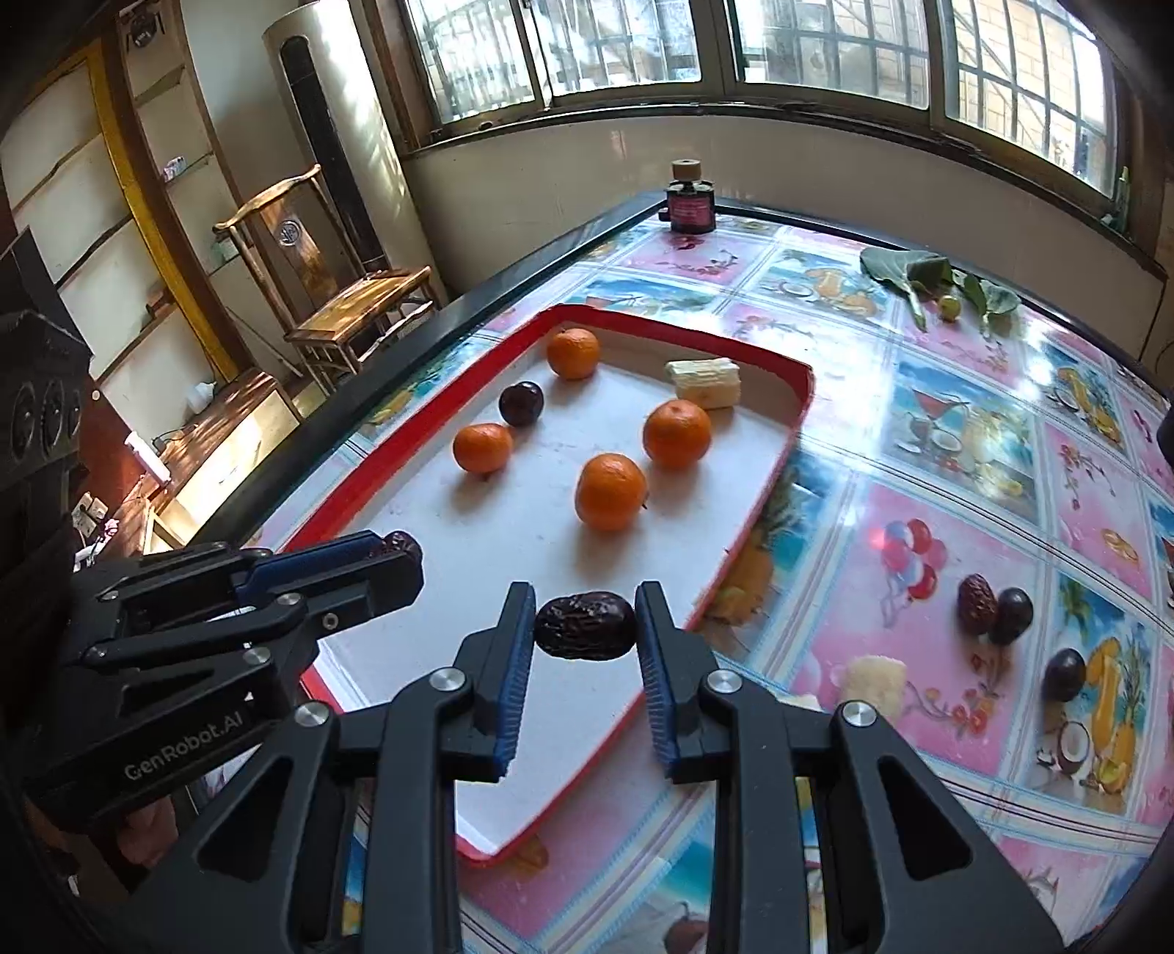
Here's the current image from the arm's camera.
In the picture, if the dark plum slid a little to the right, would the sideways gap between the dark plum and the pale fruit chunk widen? no
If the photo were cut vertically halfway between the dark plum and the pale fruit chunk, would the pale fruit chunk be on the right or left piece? right
